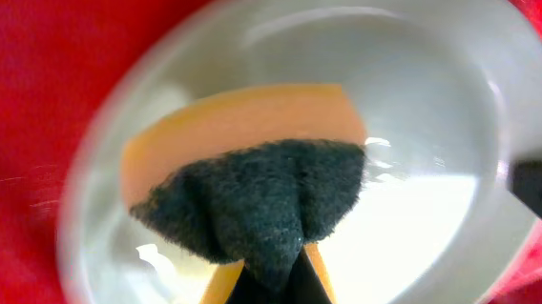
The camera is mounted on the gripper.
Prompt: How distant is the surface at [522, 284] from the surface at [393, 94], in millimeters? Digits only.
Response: 173

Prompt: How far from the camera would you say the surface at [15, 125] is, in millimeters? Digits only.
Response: 89

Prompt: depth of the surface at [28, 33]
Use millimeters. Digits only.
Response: 81

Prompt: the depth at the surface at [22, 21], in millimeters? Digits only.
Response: 80

